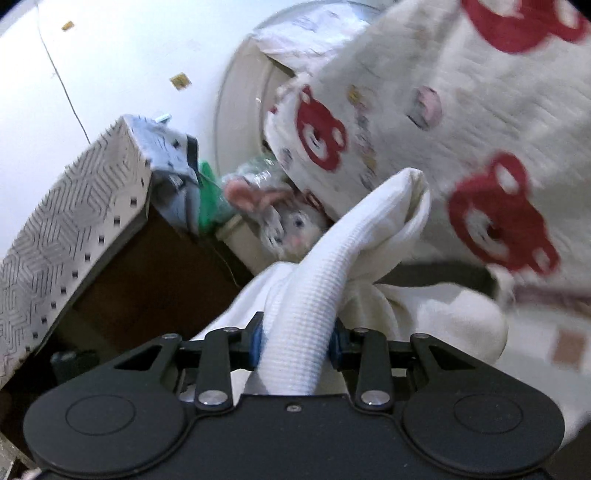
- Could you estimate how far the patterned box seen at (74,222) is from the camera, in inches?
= 18.0
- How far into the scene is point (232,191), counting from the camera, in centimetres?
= 80.3
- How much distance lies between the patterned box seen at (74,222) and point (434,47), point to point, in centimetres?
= 75.1
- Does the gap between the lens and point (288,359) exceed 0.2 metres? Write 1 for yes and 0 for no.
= 0
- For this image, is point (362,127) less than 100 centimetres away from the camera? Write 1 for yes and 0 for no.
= 1
